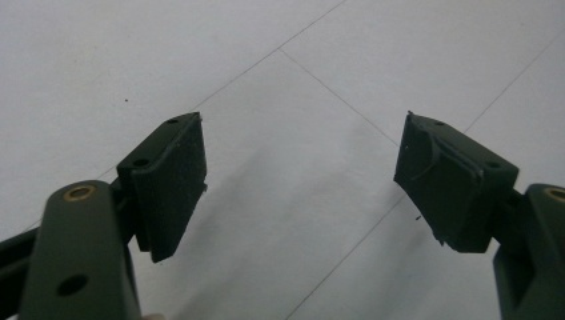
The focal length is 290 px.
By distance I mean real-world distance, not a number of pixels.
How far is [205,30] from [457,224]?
14.8 cm

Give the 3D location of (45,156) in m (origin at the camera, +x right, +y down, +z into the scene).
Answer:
(-0.107, -0.002, 0.129)

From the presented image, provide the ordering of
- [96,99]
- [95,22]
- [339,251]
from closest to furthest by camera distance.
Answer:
1. [339,251]
2. [96,99]
3. [95,22]

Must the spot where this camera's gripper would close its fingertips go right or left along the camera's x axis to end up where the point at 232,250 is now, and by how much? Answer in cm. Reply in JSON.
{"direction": "left", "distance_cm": 2.4}

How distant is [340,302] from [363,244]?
0.022m

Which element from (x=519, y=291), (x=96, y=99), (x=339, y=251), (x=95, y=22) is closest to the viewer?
(x=519, y=291)

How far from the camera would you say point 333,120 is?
13.0cm

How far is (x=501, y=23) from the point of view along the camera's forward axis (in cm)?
14.8

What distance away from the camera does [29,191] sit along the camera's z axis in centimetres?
12.3

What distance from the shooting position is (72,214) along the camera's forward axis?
6.2 cm

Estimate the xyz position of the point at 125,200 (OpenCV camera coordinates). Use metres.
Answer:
(-0.040, 0.010, 0.073)

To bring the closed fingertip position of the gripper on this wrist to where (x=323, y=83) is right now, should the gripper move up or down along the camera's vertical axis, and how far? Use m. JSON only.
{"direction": "up", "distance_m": 0.032}

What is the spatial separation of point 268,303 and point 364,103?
0.305 ft

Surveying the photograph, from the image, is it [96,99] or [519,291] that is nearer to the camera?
[519,291]

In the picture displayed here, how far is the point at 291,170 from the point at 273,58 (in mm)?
61

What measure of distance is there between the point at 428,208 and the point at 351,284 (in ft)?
0.127

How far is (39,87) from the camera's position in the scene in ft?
0.476

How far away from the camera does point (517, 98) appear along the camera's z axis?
130mm

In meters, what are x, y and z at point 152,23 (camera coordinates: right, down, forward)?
(-0.072, -0.076, 0.160)

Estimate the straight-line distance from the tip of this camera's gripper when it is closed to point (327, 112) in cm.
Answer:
3.3

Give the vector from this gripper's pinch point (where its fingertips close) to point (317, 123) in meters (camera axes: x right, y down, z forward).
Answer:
(0.011, -0.012, 0.022)

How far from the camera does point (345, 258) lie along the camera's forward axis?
107 millimetres

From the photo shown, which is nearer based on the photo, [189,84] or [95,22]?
[189,84]

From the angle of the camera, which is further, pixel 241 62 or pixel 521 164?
pixel 241 62

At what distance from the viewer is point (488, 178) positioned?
2.69 inches

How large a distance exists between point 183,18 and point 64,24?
0.223 feet

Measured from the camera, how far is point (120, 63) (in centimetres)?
14.9
